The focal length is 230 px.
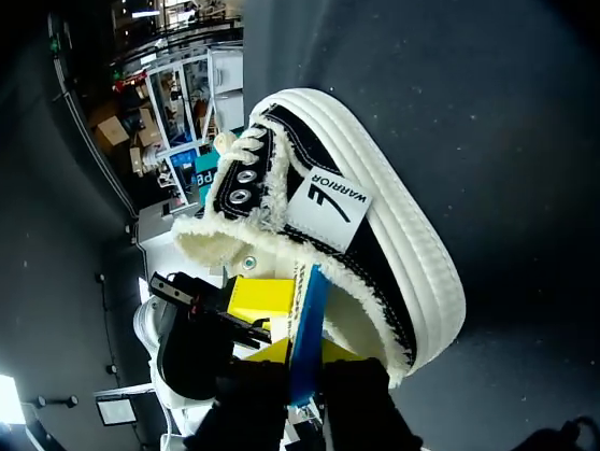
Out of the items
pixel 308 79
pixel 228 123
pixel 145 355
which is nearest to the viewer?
pixel 308 79

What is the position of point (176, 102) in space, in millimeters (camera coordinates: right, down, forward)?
(-1460, -1528, 2144)

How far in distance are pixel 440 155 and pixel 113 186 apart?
396.9 cm

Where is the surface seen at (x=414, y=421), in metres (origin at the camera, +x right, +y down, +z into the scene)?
(0.113, 0.183, 0.134)

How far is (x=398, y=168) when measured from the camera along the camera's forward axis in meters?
0.12

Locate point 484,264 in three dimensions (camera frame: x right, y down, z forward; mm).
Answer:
(85, 15, 77)

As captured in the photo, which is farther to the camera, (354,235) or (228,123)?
(228,123)

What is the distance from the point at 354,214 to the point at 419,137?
0.181ft

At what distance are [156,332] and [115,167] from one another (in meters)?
3.69

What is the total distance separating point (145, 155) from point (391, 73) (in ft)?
9.98

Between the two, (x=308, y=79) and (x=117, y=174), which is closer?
(x=308, y=79)

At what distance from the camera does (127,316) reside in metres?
2.52

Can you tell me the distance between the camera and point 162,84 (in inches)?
70.09

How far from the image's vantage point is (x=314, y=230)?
101 millimetres

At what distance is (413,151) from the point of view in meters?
0.11

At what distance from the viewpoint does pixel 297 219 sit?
0.10 m

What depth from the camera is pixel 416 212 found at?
0.348 feet

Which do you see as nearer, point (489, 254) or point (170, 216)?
point (489, 254)

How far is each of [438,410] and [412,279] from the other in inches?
5.22

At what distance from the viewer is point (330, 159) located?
0.13m

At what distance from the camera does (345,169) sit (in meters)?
0.12

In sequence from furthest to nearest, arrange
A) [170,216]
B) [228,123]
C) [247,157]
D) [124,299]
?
[170,216] > [124,299] > [228,123] > [247,157]

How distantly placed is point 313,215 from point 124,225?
432.2cm
